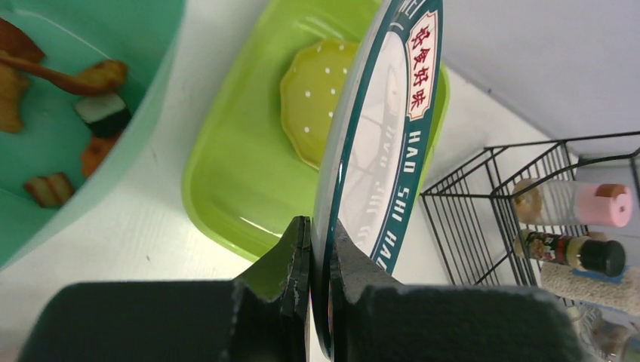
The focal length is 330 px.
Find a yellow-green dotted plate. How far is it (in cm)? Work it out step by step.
Position in the image: (314, 78)
Edge pixels: (293, 146), (327, 39)
Size in pixels = √((327 - 293)² + (146 - 39)²) = 112 px
Physical size ≈ 16.1 cm
Depth = focal length × physical size / size in pixels = 330 × 16.1 / 112 = 47.4 cm
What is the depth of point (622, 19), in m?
0.411
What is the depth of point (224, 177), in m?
0.406
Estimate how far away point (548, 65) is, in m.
0.525
